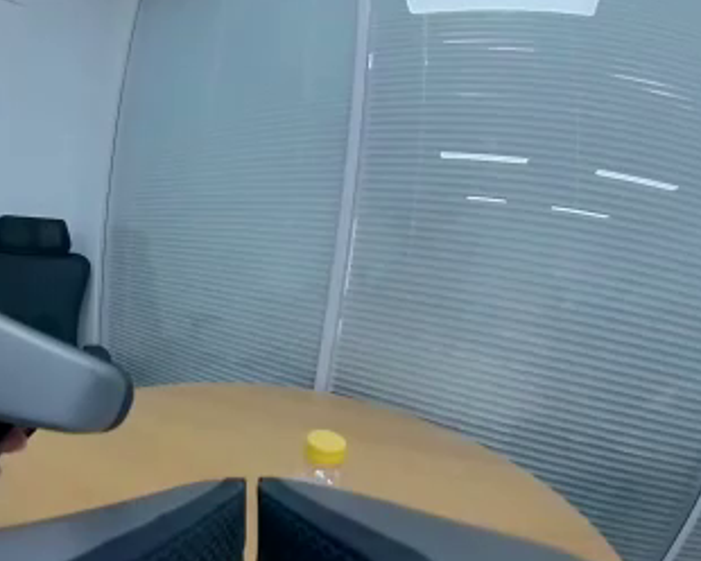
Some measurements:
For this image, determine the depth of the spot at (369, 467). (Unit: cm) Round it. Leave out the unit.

59

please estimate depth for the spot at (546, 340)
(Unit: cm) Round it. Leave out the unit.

80

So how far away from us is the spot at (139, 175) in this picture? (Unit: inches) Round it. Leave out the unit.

47

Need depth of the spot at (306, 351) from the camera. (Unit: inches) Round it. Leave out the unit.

39

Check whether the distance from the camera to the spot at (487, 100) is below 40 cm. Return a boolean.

False

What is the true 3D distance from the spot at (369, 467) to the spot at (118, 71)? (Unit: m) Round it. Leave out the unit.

1.85

